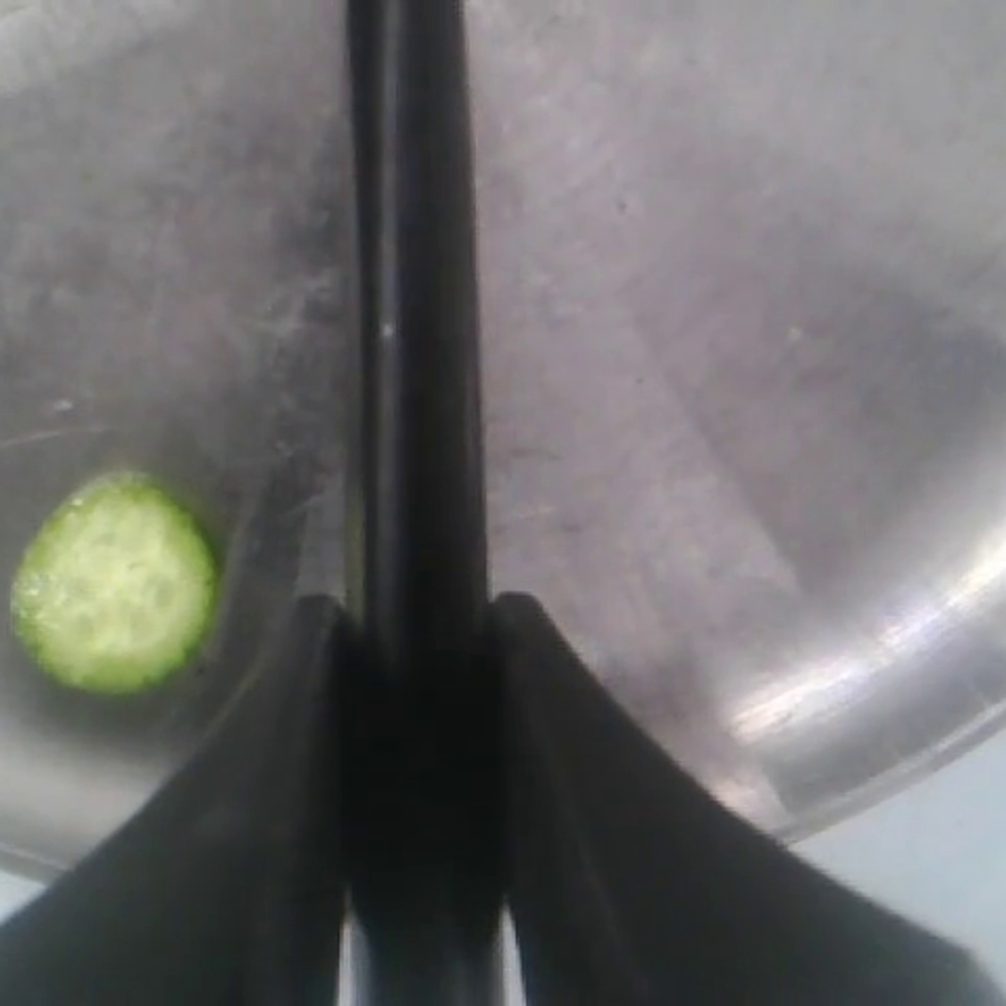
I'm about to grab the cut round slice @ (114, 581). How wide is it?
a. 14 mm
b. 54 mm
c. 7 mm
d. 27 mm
d. 27 mm
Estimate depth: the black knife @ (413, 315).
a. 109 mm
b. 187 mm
a. 109 mm
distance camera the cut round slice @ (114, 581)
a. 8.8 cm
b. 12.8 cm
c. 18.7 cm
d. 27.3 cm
b. 12.8 cm
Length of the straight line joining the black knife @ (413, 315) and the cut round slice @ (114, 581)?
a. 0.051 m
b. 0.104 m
a. 0.051 m
